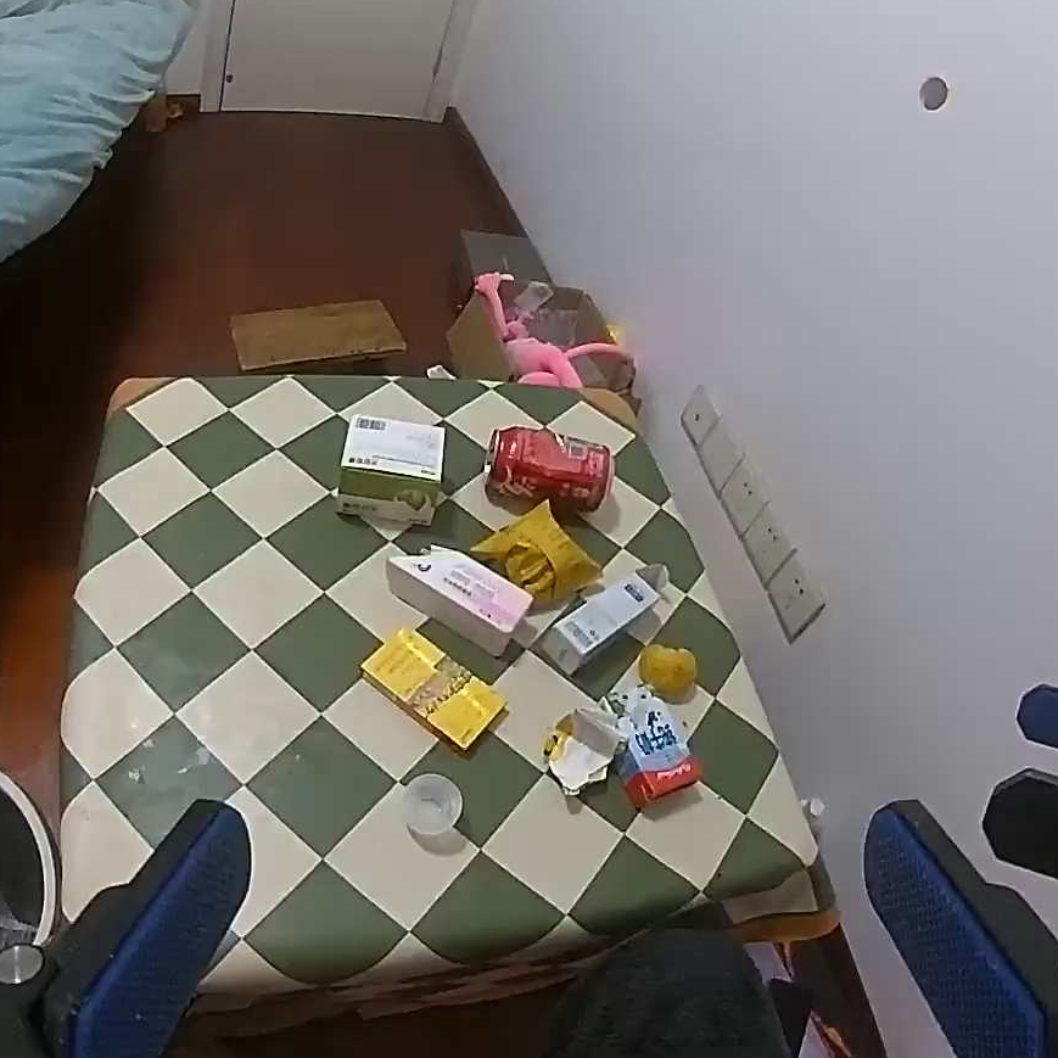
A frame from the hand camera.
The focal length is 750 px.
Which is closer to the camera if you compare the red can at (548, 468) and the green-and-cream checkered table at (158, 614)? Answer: The green-and-cream checkered table is closest.
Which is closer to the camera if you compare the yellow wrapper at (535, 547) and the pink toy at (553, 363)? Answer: The yellow wrapper is closest.
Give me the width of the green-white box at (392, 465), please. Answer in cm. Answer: The green-white box at (392, 465): about 8.9 centimeters.
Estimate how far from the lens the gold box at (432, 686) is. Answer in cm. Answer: Approximately 54.9 centimeters.
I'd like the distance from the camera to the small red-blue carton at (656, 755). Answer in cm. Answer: It's 54.6 centimeters away.
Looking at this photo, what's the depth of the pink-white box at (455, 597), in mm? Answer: I'd estimate 576 millimeters.
